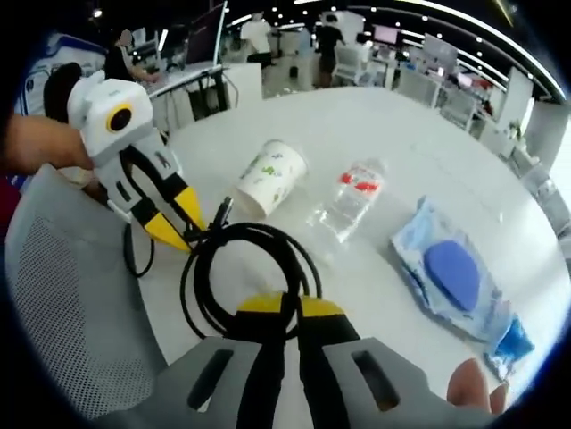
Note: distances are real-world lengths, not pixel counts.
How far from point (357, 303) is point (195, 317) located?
163 mm

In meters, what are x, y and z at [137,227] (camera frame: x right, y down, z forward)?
(-0.234, 0.026, 0.223)

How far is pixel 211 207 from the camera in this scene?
248 millimetres

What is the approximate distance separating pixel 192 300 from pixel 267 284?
0.084 metres

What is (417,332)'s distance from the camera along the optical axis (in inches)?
5.26

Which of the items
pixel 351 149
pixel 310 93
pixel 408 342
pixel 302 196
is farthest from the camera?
pixel 310 93

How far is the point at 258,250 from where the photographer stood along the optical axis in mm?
206

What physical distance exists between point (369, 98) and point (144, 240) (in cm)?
83.4

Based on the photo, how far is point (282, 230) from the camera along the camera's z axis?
22.4cm

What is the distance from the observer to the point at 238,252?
205mm

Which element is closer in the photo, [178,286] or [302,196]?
[178,286]

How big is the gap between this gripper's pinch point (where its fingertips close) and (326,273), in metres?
0.067

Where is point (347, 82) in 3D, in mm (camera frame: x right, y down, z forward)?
(873, -1930, 2289)

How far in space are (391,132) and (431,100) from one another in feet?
6.195

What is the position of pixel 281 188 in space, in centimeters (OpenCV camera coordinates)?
(-0.9, -2.6, 21.2)

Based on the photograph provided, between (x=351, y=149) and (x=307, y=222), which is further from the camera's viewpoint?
(x=351, y=149)

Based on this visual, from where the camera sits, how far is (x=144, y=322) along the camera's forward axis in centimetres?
14.1

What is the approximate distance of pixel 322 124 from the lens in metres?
0.417

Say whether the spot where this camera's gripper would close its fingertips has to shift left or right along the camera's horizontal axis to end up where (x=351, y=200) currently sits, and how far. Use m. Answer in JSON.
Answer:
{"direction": "right", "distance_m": 0.051}

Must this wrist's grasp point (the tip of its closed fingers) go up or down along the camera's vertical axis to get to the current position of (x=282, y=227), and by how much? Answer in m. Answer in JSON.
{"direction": "up", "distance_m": 0.036}

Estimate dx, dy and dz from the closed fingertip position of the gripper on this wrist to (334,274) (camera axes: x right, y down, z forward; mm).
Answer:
(35, 11, 59)

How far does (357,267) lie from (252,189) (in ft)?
0.461

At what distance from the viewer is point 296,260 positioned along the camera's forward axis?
0.139 m

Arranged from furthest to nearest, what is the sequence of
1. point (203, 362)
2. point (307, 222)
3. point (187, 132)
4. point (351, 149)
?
point (187, 132)
point (351, 149)
point (307, 222)
point (203, 362)

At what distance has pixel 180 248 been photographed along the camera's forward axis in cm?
14.6

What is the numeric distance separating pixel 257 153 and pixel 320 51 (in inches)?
138.61

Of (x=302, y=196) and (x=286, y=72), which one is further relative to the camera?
(x=286, y=72)
